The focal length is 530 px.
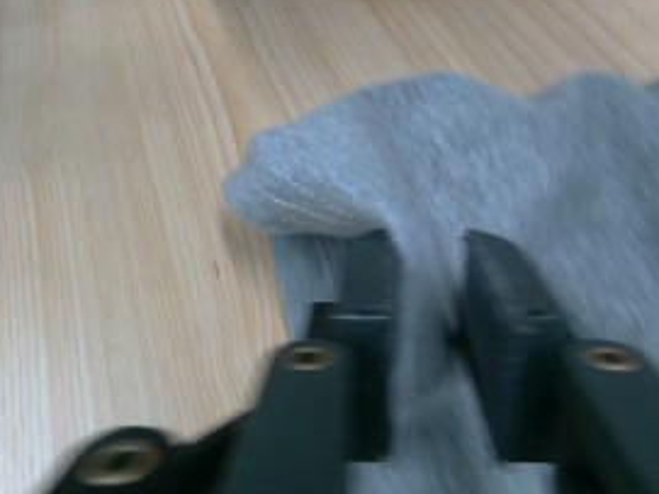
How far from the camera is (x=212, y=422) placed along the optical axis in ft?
0.422

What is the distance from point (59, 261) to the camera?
158 millimetres

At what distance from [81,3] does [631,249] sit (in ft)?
0.744

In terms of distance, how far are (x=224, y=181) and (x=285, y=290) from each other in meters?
0.039

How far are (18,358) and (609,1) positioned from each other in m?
0.234

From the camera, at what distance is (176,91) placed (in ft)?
0.630

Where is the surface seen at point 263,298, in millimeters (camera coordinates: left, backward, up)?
(17, -141, -13)

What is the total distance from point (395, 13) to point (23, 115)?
14.0cm

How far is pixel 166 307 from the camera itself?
0.146 metres

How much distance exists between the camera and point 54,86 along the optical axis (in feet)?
0.655

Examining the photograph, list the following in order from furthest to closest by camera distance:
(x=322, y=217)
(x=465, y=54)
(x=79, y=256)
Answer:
1. (x=465, y=54)
2. (x=79, y=256)
3. (x=322, y=217)

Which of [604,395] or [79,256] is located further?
[79,256]

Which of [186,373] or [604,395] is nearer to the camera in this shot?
[604,395]

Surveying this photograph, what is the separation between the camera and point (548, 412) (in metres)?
0.072

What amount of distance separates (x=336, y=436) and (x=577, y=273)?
86mm

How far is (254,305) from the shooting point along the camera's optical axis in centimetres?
14.3

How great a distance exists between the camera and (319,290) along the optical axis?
0.129 meters

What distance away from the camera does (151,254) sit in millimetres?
156

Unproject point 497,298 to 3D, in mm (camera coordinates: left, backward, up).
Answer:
(-26, -78, -8)

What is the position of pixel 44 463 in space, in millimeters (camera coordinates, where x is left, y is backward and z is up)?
(65, -129, -50)

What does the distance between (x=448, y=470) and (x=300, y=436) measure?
0.049 metres

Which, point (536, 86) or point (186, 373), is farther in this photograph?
point (536, 86)

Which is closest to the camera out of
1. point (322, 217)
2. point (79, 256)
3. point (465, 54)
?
point (322, 217)
